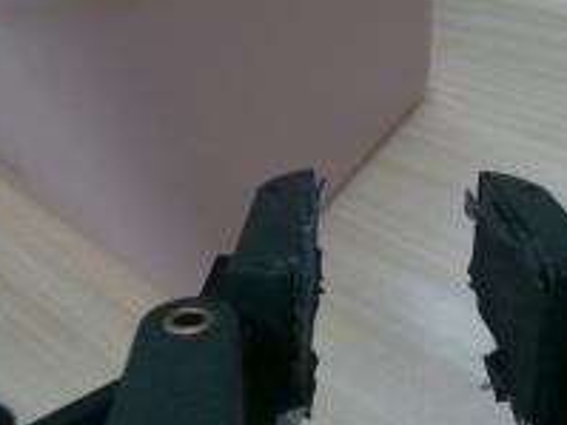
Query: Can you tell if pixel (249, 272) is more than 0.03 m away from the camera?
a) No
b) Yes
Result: b)
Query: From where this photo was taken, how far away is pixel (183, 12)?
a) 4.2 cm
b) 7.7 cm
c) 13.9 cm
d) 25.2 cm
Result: c)
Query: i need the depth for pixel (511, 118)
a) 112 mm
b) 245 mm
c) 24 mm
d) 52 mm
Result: b)
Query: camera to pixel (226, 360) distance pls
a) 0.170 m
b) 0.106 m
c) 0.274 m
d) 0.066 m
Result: d)
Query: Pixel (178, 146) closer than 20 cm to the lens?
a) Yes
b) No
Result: a)
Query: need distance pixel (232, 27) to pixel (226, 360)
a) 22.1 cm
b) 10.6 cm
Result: b)
